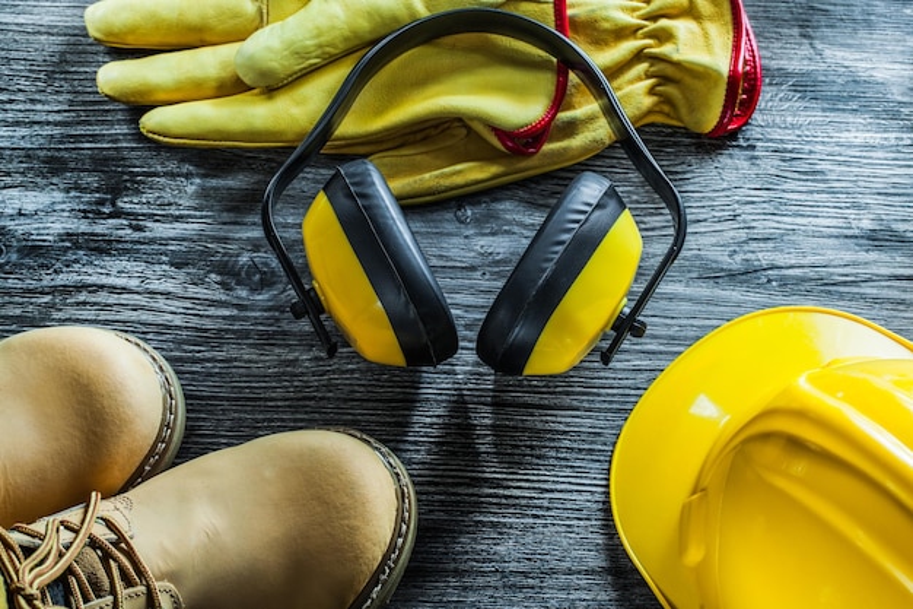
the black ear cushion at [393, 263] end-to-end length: 9.6cm
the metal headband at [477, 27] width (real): 17.3cm
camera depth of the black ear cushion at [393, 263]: 52.3cm
